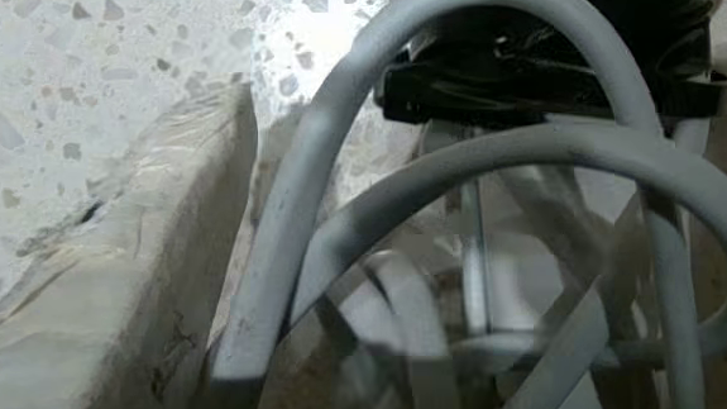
Prompt: Give me the depth of the point at (170, 9). (in mm) Just the number.
Response: 160

Prompt: Say how far the point at (27, 66) is from the point at (54, 153). (in mm) Just the number.
Response: 17

Prompt: I need the actual distance from the point at (22, 147) to the point at (170, 9), not the on-screen one. (in mm) Just the number.
Response: 38

Prompt: What depth would a depth sensor at the camera report for the point at (77, 99) (mm)? Just the number.
Response: 163

Prompt: How far does the point at (477, 93) sit from the point at (281, 37) (mm)? Just the number.
Response: 58

Prompt: What's the distance to the point at (27, 66) from the camera position (mm)? Just the number.
Response: 164

Prompt: In this photo, does the point at (477, 93) lie less than 49 millimetres from the point the shot was taken from?
Response: No

Prompt: Camera distance of the point at (281, 37) (mm)? Just the number.
Response: 158

